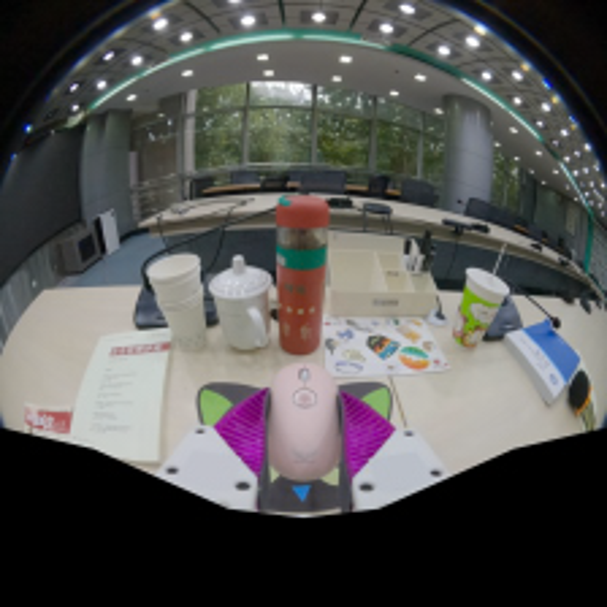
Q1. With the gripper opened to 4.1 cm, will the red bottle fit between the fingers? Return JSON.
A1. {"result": false}

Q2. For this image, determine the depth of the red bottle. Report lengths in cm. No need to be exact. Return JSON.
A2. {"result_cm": 26}

